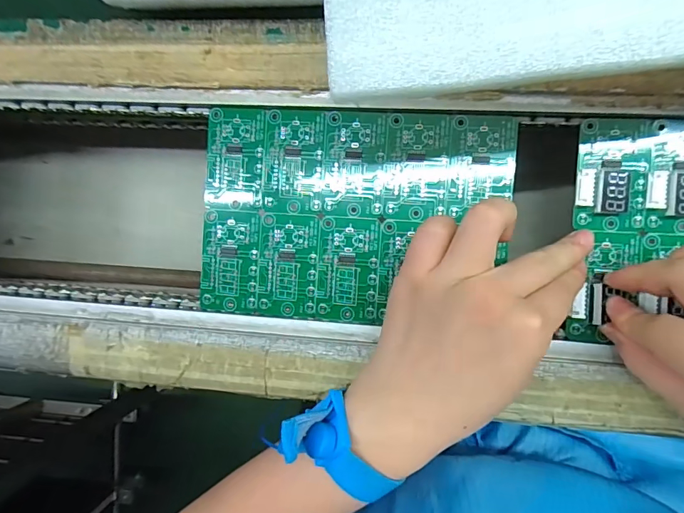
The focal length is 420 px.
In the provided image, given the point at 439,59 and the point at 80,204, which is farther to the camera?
the point at 80,204

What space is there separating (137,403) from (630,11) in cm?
86.0

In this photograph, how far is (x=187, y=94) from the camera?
0.260 m

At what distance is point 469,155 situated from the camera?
0.812 ft

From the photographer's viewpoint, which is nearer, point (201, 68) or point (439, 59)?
point (439, 59)

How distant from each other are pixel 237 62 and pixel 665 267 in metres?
0.249

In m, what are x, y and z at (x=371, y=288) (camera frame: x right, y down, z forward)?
(0.018, 0.019, 0.257)

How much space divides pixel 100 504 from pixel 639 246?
38.85 inches

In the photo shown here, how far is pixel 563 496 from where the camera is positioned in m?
0.271

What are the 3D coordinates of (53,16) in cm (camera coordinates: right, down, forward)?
(-17.6, -14.6, 25.8)

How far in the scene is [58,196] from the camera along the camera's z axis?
0.381 metres

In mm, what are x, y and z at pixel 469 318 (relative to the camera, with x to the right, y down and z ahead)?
(58, 28, 194)

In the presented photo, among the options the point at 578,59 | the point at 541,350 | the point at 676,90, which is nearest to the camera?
the point at 578,59

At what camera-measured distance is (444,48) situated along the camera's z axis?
16.3cm

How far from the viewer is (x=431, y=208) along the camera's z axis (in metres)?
0.252

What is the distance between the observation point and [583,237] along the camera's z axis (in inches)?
9.31

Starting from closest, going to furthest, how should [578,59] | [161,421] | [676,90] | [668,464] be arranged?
[578,59], [676,90], [668,464], [161,421]

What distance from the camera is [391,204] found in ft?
0.833

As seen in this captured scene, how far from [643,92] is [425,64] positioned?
145mm

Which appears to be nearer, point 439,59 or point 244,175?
point 439,59

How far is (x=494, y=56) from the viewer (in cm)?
16.0

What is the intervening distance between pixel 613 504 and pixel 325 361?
21.5 cm
